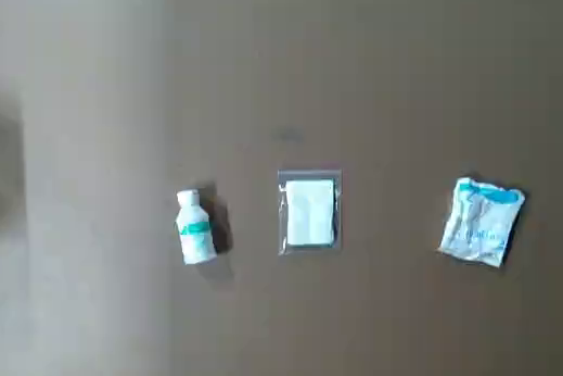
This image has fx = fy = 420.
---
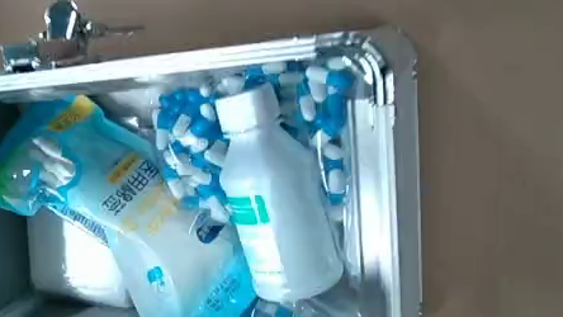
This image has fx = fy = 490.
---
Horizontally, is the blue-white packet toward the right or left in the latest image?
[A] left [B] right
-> [A] left
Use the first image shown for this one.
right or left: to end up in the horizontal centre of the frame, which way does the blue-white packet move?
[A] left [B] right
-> [A] left
